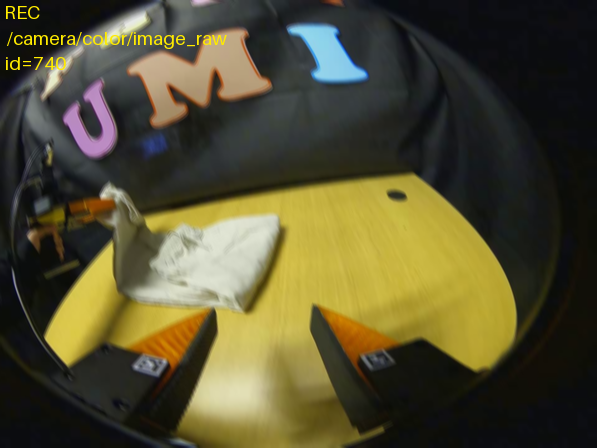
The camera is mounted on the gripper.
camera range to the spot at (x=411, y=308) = 24.0 cm
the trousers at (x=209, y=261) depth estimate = 34.3 cm
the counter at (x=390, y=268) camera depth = 31.5 cm
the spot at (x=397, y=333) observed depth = 21.2 cm
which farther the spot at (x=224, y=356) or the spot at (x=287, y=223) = The spot at (x=287, y=223)
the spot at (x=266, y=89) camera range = 42.4 cm
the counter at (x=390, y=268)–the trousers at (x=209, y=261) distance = 32.9 cm
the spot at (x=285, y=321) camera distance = 26.1 cm
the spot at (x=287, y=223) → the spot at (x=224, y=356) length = 35.0 cm
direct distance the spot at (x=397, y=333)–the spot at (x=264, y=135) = 59.5 cm
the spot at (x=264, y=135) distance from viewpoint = 51.8 cm
